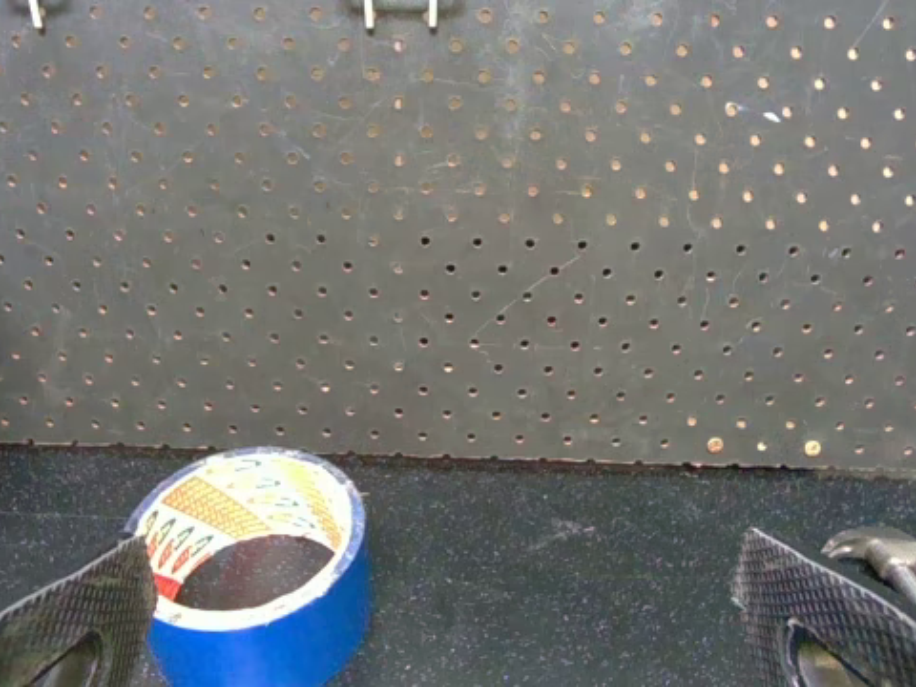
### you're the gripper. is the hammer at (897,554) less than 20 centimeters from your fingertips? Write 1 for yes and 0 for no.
0

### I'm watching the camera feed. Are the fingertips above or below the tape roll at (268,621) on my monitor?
above

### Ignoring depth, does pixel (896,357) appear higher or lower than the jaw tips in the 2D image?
higher

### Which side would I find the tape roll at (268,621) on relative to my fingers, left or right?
left

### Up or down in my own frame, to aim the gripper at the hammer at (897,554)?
down

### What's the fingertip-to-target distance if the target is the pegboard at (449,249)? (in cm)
22.0

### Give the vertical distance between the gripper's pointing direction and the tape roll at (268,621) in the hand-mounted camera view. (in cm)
down: 9.5

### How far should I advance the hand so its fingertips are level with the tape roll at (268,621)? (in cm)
5.8

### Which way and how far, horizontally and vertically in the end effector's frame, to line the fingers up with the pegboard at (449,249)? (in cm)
left: 0.2, down: 2.7

